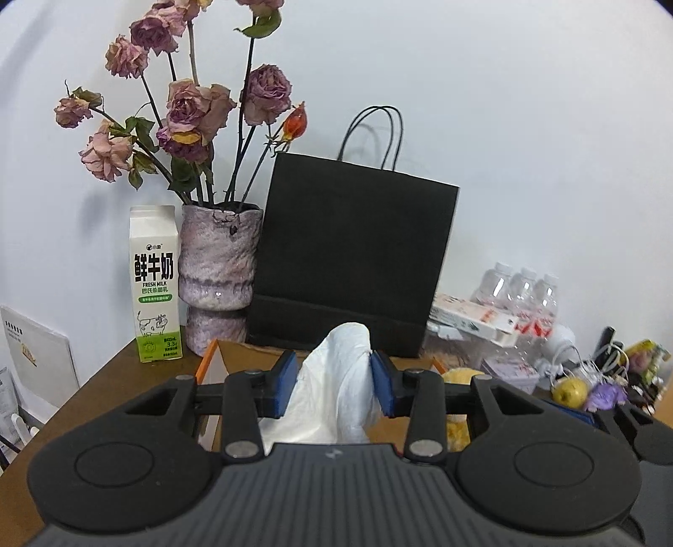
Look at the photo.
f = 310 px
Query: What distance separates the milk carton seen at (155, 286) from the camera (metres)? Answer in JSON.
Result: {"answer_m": 0.391}
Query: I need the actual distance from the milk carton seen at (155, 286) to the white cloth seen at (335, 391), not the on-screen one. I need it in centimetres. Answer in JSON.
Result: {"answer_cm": 36.6}
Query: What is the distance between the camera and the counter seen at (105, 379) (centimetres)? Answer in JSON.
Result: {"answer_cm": 34.8}
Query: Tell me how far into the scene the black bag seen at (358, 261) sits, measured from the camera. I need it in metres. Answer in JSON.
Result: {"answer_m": 0.421}
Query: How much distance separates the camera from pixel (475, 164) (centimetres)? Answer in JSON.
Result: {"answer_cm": 48.0}
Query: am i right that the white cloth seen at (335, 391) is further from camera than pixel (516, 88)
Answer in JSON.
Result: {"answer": false}
